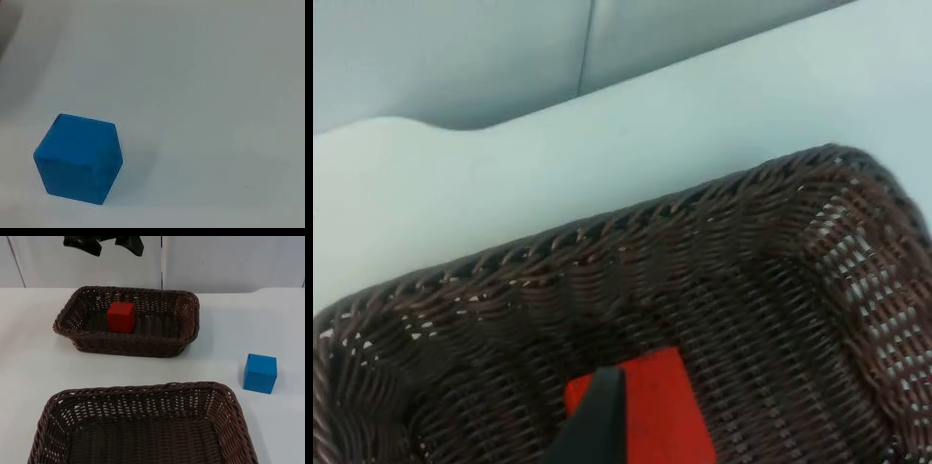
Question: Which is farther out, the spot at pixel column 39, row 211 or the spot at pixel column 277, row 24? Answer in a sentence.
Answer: As for the spot at pixel column 39, row 211 and the spot at pixel column 277, row 24, the farther away is the spot at pixel column 277, row 24.

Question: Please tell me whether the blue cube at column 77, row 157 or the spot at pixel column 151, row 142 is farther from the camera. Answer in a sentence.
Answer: Of the blue cube at column 77, row 157 and the spot at pixel column 151, row 142, the more distant from the viewpoint is the spot at pixel column 151, row 142.

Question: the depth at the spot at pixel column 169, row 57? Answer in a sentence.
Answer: The camera's distance to the spot at pixel column 169, row 57 comes out to 60.6cm.

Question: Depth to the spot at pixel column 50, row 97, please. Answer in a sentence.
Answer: In camera coordinates, the spot at pixel column 50, row 97 has a depth of 57.8cm.

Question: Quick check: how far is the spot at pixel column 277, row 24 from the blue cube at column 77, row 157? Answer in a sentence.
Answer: Between the spot at pixel column 277, row 24 and the blue cube at column 77, row 157, the distance is 28.7cm.

